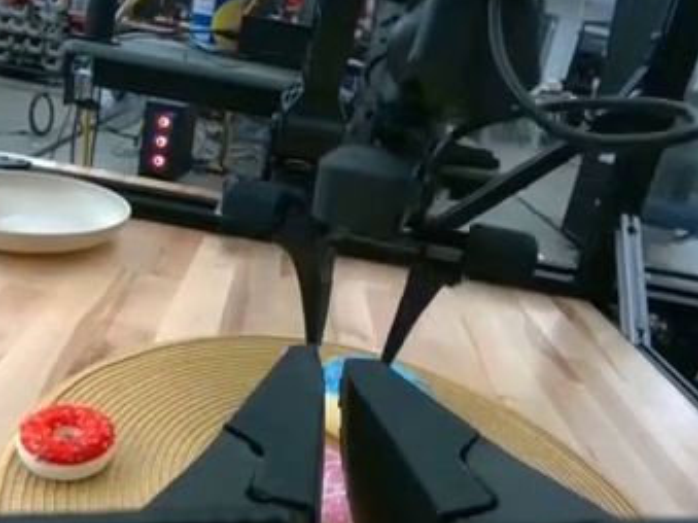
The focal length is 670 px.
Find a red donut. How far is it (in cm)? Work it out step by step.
Location: (68, 433)
Endpoints: (19, 442), (114, 442)
Size in pixels = 114 − 19 = 95 px
Physical size ≈ 4.5 cm
Depth = focal length × physical size ÷ size in pixels = 670 × 4.5 ÷ 95 = 31.7 cm
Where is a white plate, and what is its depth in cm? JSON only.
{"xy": [58, 215], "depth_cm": 69.0}
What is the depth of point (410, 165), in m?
0.356
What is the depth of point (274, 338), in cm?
51.9
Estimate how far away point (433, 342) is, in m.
0.567
